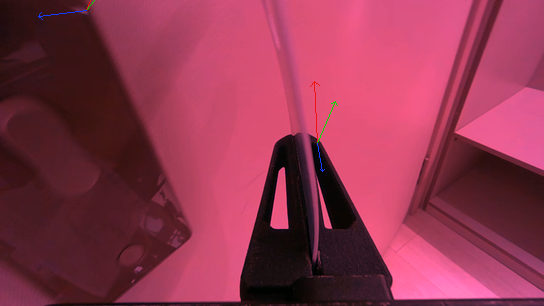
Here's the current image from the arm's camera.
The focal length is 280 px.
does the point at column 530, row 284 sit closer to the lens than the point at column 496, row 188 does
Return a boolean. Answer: True
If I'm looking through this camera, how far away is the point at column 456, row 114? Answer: 0.811 metres.
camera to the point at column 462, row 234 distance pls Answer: 1.040 metres.
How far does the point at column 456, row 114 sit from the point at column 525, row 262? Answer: 0.585 metres.
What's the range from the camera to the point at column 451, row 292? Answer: 0.877 metres.
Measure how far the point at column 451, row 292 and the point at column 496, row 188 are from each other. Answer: 0.558 metres.
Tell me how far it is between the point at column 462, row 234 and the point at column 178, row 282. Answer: 1.131 metres.
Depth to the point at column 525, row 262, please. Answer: 0.931 metres.
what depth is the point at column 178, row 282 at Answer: 0.265 metres.
